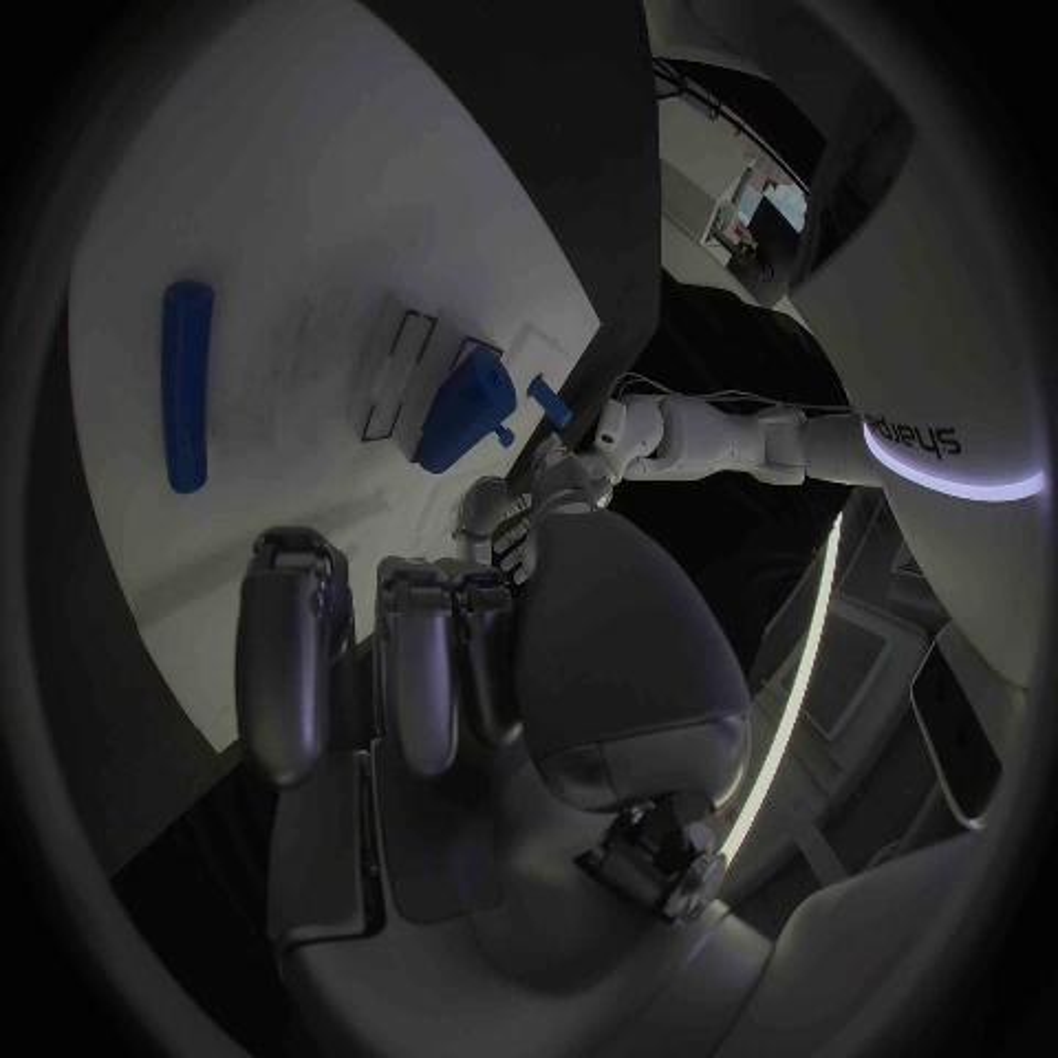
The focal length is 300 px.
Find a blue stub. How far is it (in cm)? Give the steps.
Pixel: (474, 402)
Opposite edges: (427, 468), (508, 378)
Size in pixels = √((508 - 427)² + (468 - 378)²) = 121 px
True size ≈ 6.1 cm
Depth = focal length × true size / size in pixels = 300 × 6.1 / 121 = 15.1 cm
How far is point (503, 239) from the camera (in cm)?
12.5
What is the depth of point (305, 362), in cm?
8.7
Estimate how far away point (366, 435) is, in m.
0.13
